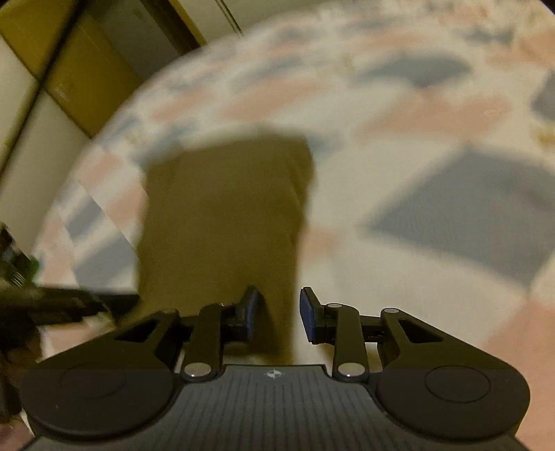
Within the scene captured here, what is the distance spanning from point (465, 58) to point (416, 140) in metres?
0.252

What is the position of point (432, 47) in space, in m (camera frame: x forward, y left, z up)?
(0.297, -0.268, 0.330)

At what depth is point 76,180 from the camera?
25.67 inches

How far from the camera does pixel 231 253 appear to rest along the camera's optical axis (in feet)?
0.631

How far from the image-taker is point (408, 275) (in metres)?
0.153

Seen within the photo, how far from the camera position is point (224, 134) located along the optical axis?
0.372m

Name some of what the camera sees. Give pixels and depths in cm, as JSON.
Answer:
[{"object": "garment", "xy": [225, 222], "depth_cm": 20.9}]

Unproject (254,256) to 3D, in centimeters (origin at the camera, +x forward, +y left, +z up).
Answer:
(18.8, 1.7, -1.4)

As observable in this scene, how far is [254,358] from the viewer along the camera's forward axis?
0.144 metres

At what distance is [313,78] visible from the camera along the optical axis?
36.9cm

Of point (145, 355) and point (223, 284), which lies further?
point (223, 284)

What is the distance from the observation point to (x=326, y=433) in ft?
0.124

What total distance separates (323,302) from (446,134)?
20.0 centimetres

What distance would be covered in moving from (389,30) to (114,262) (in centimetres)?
68.1

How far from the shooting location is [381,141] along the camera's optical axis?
23.7cm

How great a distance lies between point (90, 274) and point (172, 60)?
10.854 feet

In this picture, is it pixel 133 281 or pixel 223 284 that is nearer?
pixel 223 284

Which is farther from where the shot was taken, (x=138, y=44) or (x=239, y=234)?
(x=138, y=44)
